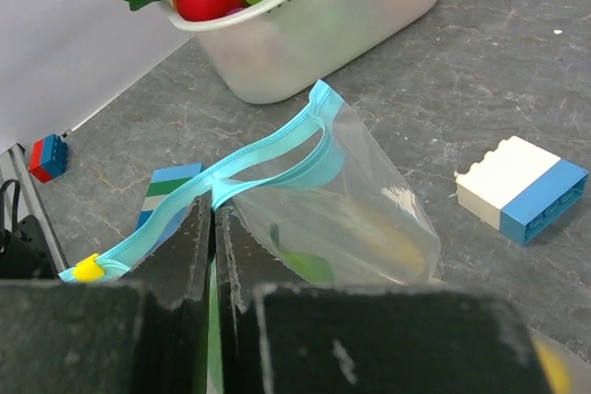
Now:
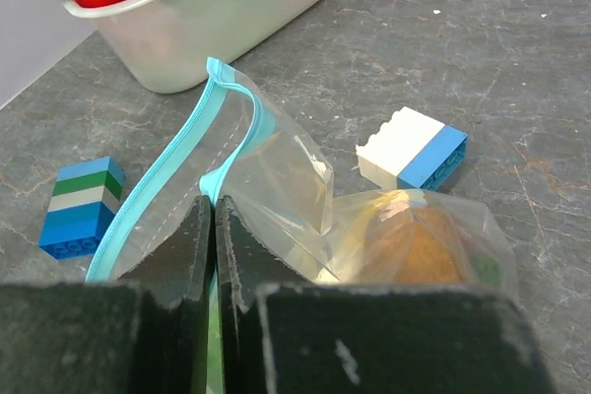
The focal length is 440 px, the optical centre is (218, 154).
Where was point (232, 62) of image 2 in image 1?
[325, 77]
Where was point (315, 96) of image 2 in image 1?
[412, 117]
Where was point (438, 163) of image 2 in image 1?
[550, 200]
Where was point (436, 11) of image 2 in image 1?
[556, 31]
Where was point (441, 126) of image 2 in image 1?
[556, 159]
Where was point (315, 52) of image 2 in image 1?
[414, 70]
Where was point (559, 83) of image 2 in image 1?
out of view
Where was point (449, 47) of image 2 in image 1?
[570, 71]
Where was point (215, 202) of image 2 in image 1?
moved
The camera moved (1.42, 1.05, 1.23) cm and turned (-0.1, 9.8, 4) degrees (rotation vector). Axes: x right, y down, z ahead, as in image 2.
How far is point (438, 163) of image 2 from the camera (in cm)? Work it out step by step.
Same point in image 1: (550, 200)
Lens distortion: small
With the camera's turn undone = (550, 200) rotated by (0.1, -9.8, -4) degrees = (447, 176)
Shift in y = 176 - 163 = 13 px
Pixels from centre = 176 - 154 = 22 px
Depth = (focal length * move down - pixels from centre * move ahead) / shift = (440 * 1.05 - 22 * 1.23) / 13 = (462 - 27.06) / 13 = 434.94 / 13 = 33.5 cm
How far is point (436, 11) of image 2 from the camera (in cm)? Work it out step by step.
Same point in image 1: (556, 31)
Lens distortion: small
With the camera's turn undone = (556, 31) rotated by (0.1, -9.8, -4) degrees = (441, 24)
Shift in y = 24 - 11 = 13 px
Pixels from centre = 24 - 154 = -130 px
Depth = (focal length * move down - pixels from centre * move ahead) / shift = (440 * 1.05 - (-130) * 1.23) / 13 = (462 - (-159.9)) / 13 = 621.9 / 13 = 47.8 cm
